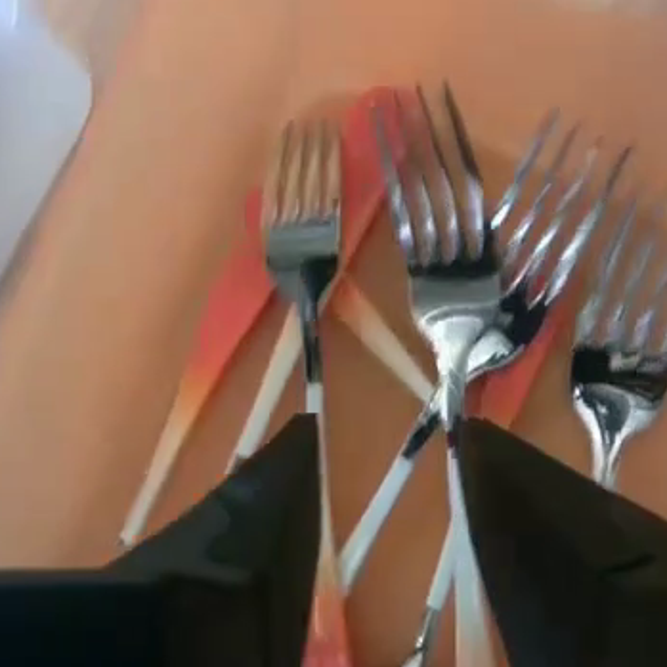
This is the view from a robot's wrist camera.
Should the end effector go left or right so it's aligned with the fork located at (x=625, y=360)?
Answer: right
